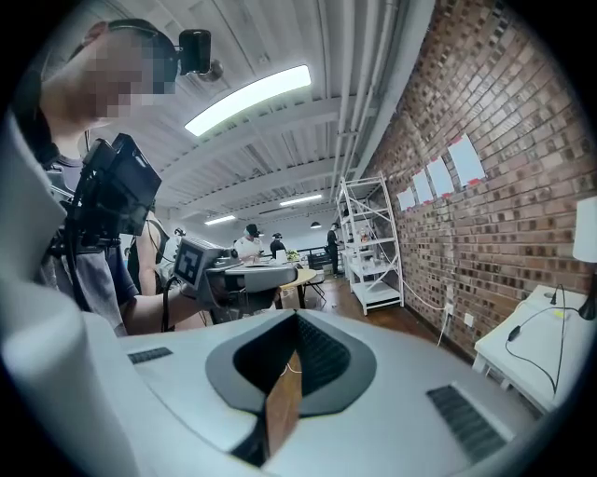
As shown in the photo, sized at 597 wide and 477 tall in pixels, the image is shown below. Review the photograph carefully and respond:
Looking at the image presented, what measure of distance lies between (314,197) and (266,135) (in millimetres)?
2284

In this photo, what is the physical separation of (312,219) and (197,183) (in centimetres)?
327.5

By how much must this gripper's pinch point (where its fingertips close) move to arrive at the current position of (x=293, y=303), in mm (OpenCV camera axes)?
(-70, 1225, 2421)

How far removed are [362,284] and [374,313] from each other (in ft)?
1.551

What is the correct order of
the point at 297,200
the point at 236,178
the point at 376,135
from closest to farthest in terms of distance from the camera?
the point at 376,135 → the point at 236,178 → the point at 297,200

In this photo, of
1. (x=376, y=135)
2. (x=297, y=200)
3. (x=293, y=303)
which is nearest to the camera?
(x=376, y=135)

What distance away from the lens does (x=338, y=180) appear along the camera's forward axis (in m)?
3.306

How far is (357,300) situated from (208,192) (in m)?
4.425

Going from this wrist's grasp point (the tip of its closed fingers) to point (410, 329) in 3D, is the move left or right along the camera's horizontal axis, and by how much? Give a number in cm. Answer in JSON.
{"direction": "right", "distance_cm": 124.9}

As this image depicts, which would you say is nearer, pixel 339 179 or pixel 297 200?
pixel 339 179

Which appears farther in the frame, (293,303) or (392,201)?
(293,303)

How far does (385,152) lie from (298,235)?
126.46 inches

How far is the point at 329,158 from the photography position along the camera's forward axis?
2.858m

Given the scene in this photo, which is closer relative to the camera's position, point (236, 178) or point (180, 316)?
point (180, 316)

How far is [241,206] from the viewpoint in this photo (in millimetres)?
4273

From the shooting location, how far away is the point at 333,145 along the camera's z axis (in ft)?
8.033

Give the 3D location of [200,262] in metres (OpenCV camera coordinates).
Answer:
(-0.143, 0.038, 0.181)

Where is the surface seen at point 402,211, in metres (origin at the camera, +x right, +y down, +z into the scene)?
(1.279, -0.311, 1.463)

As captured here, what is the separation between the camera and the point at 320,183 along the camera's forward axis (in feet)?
12.437

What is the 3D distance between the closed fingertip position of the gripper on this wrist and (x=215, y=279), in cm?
13.9

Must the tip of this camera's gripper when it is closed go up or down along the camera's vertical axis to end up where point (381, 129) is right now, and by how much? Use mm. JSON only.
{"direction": "up", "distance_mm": 1452}

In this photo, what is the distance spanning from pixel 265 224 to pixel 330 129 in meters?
3.309

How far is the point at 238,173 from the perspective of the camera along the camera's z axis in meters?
2.962

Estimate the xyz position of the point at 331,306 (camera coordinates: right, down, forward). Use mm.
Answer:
(573, 1183, 2170)

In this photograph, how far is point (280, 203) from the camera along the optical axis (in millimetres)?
3842

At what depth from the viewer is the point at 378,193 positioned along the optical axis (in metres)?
2.072

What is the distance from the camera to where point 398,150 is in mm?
1222
